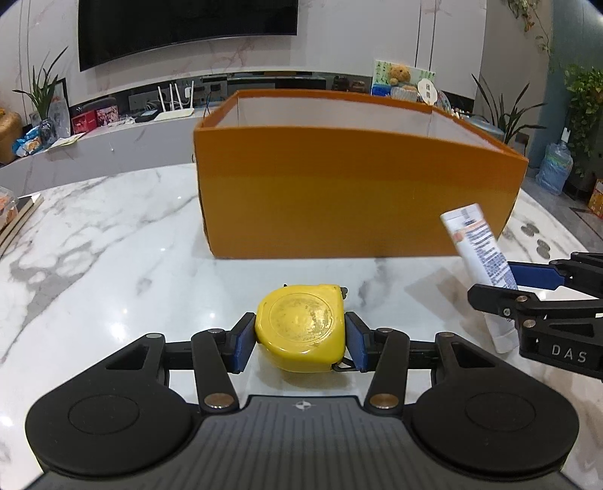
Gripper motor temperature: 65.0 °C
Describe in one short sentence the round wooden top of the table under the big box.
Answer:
The tabletop is not wooden; it is white with grey marble-like veins.
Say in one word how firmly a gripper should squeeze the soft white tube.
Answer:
Gently
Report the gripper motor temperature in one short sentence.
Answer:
The gripper motor temperature is 65.0 °C.
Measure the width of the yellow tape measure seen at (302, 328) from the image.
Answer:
around 4.3 cm
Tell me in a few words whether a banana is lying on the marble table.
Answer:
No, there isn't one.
